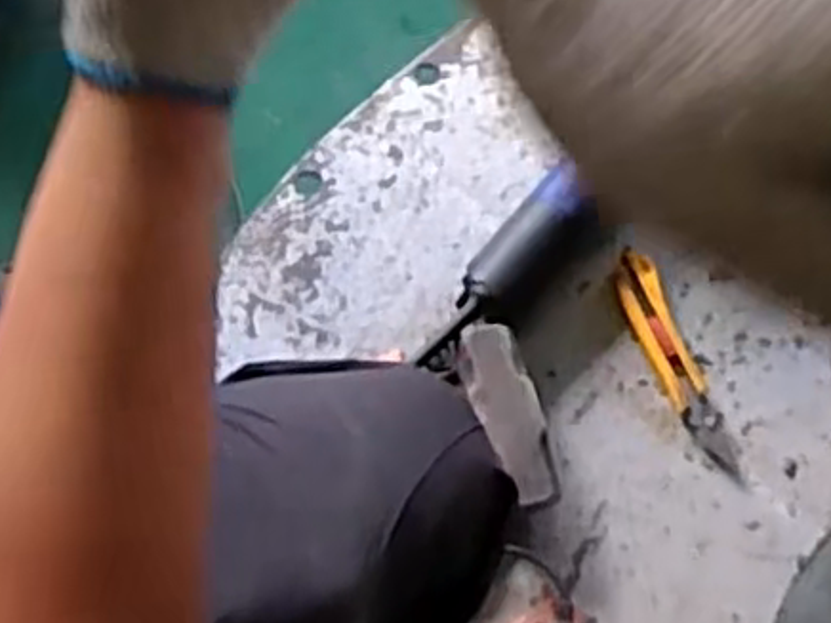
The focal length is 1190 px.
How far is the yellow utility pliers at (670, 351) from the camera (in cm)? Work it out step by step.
Opposite edges: (628, 247), (733, 479)
Physical size across the view ≈ 19.8 cm
Apparent size = √((733 − 628)² + (479 − 247)²) = 255 px
Distance = focal length × physical size ÷ apparent size = 1190 × 19.8 ÷ 255 = 92.4 cm
